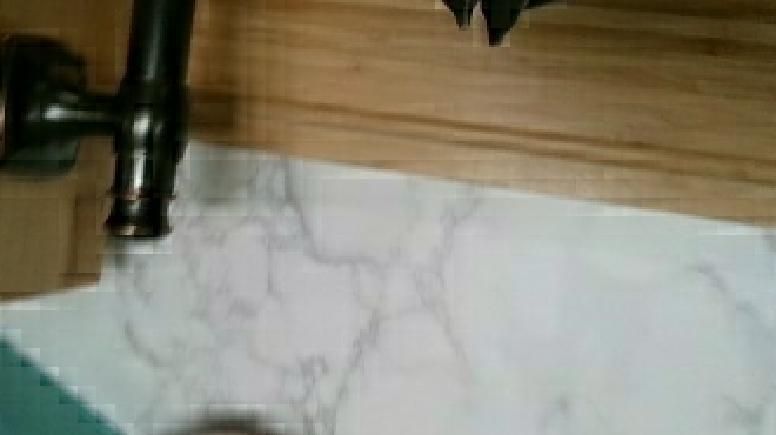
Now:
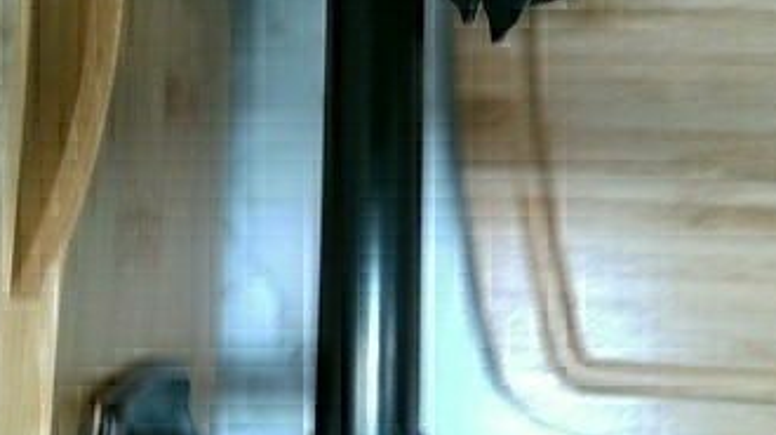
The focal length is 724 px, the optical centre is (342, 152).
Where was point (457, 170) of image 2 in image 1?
out of view
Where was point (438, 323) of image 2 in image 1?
hidden
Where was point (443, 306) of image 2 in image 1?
hidden
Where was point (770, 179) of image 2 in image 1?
out of view
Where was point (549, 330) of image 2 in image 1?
hidden
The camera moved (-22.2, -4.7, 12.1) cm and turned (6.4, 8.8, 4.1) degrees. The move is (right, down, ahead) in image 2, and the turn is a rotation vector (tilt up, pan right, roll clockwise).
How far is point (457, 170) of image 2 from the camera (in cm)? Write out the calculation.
In image 1: out of view, so can't triangulate
Depth ≈ 22.8 cm
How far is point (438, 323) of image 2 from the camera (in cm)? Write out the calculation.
In image 1: hidden, so can't triangulate
Depth ≈ 22.5 cm
